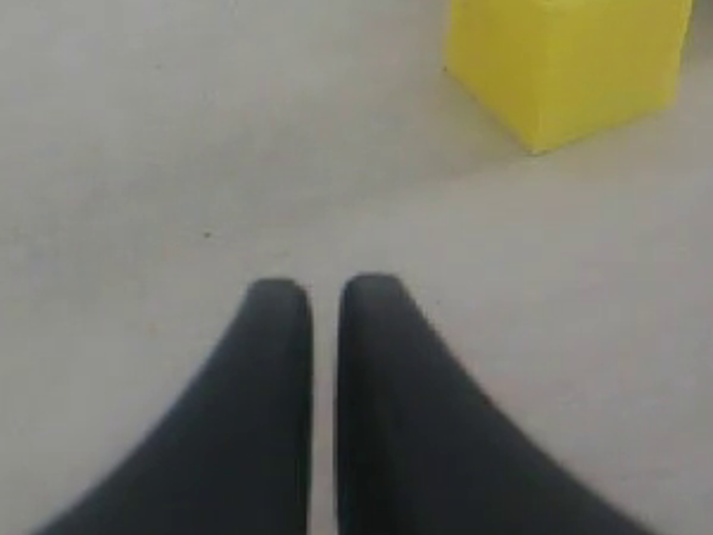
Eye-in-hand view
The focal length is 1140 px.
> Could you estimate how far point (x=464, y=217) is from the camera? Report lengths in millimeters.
About 381 mm from the camera.
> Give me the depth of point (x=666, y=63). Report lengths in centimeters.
The depth is 40.3 cm.
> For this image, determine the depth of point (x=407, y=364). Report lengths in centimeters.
10.4 cm from the camera.
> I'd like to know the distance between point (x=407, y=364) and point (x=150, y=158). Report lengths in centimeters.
About 30.9 cm apart.
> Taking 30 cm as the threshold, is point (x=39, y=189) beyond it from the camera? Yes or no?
yes
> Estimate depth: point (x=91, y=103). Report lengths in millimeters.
421 mm, roughly.
